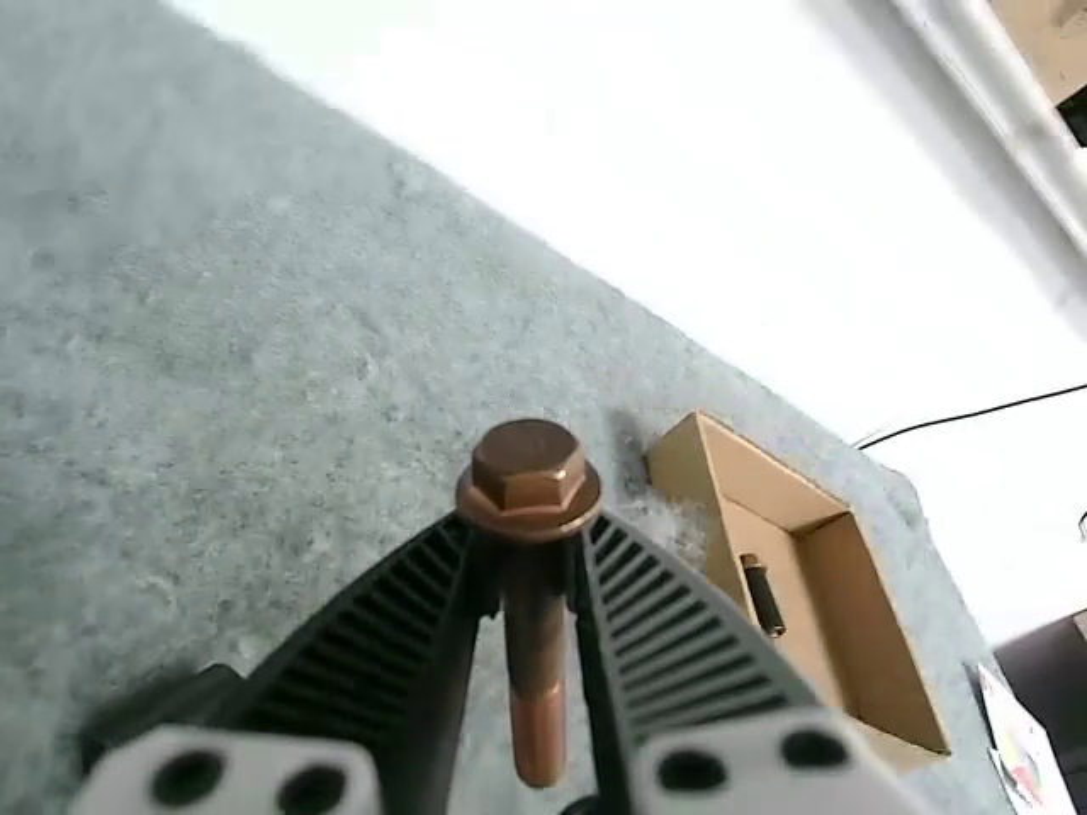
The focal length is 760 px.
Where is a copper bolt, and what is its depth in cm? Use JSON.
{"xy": [530, 488], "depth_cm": 11.1}
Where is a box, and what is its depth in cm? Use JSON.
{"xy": [843, 637], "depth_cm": 45.3}
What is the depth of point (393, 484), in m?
0.29
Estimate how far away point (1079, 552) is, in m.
0.96
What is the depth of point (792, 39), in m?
0.45
